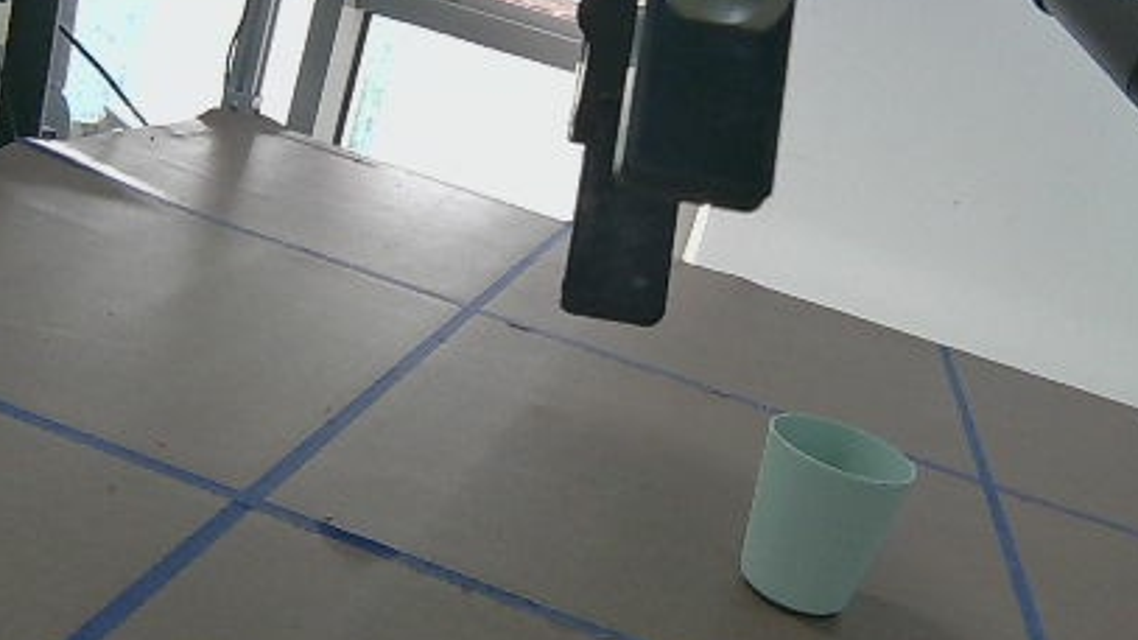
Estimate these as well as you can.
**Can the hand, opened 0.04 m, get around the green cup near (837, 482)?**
No.

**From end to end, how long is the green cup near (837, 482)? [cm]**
10.0 cm.

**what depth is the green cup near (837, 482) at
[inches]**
24.9 in.

